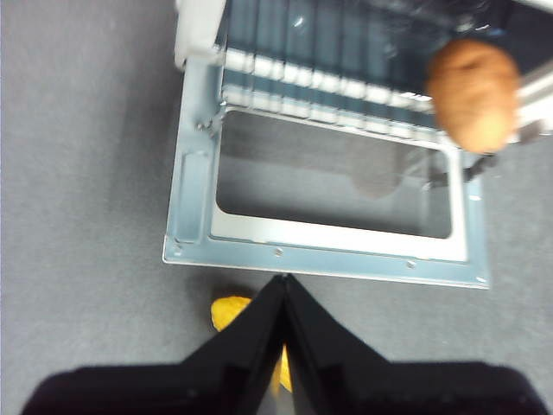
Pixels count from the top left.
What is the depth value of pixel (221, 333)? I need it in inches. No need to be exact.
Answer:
4 inches.
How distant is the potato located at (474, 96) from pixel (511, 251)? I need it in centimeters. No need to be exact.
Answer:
23 centimeters.
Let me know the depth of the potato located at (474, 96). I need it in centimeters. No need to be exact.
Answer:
28 centimeters.
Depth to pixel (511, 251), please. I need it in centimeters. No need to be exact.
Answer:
44 centimeters.
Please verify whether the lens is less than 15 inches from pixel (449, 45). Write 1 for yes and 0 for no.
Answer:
1
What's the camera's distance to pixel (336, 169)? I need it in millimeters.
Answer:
385 millimeters.
